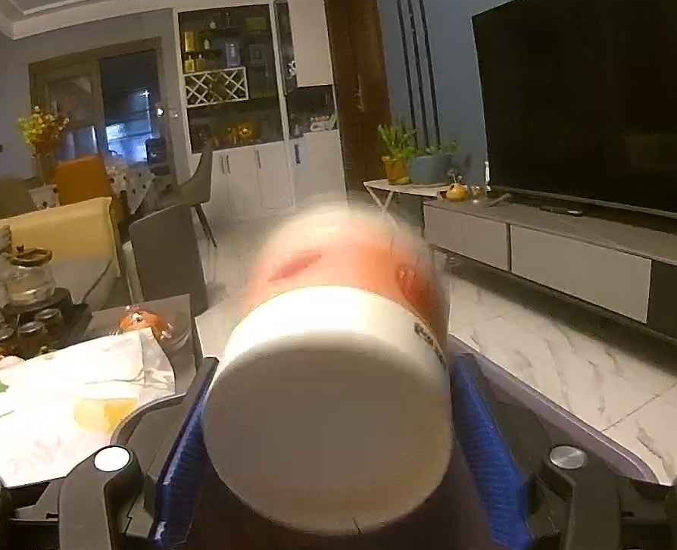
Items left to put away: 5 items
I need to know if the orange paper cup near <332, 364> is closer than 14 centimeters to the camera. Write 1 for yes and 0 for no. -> 1
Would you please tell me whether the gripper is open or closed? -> The gripper is partly open, with its jaws around an object.
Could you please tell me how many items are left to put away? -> 5 items
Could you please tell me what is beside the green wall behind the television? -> The wall is blue, not green; plants are beside it.
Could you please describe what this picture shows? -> A gripper with blue pads holds a blurred white-and-orange cylindrical object in a living room with a television, cabinets, plants and a dining area.
